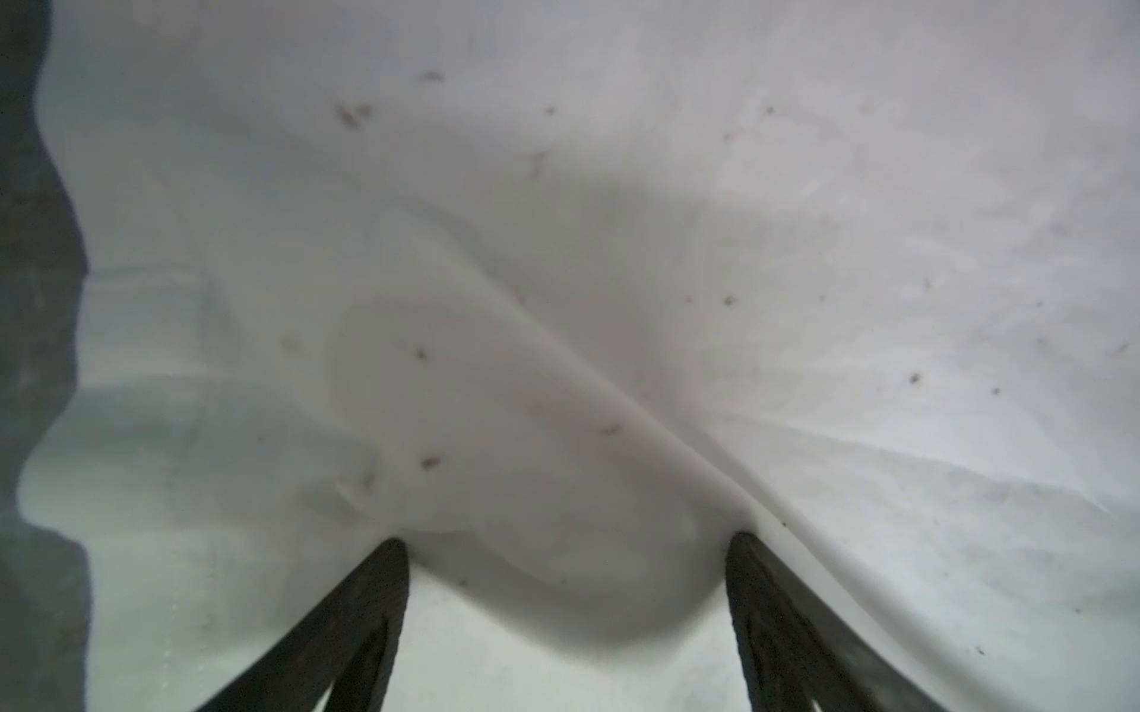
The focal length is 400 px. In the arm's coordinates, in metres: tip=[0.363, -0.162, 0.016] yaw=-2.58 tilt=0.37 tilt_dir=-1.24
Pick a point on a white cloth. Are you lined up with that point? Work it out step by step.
White cloth: pixel (616, 247)
Spot straight below the gripper: (563, 558)
Offset right in the image ≈ 0.011 m
Offset up in the image ≈ 0.071 m
Image right, in the arm's axes = (cos(yaw), sin(yaw)) = (cos(-2.58), sin(-2.58)) = (-0.846, -0.533)
Image up, in the arm's axes = (-sin(yaw), cos(yaw)) = (0.533, -0.846)
Move = offset right * image right + offset up * image up = 0.011 * (-0.846, -0.533) + 0.071 * (0.533, -0.846) = (0.029, -0.066) m
Goal = tip + move = (0.363, -0.162) + (0.029, -0.066) = (0.392, -0.228) m
Length of the move = sqrt(0.029^2 + (-0.066)^2) = 0.072 m
Lined up (within 0.02 m)? 0.072 >= 0.02, so no
